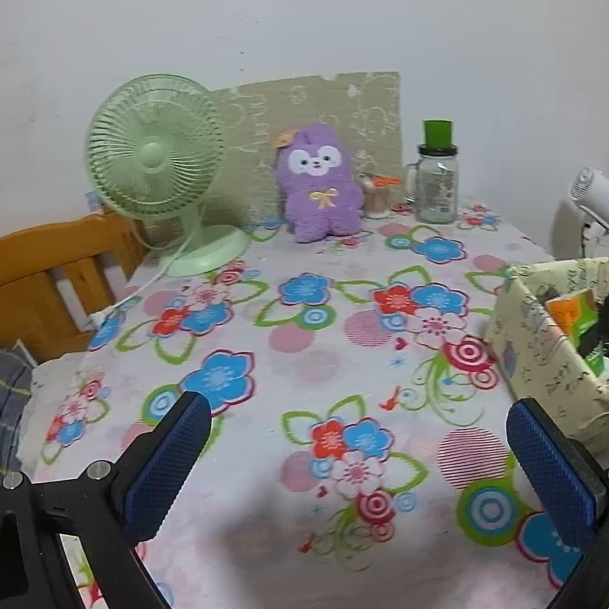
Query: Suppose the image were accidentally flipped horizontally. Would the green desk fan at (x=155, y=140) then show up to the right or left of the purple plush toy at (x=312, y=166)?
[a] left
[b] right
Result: [b]
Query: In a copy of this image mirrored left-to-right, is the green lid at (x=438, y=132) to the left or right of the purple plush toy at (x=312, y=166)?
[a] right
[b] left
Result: [b]
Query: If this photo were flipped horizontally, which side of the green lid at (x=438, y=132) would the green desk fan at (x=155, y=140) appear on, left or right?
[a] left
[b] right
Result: [b]
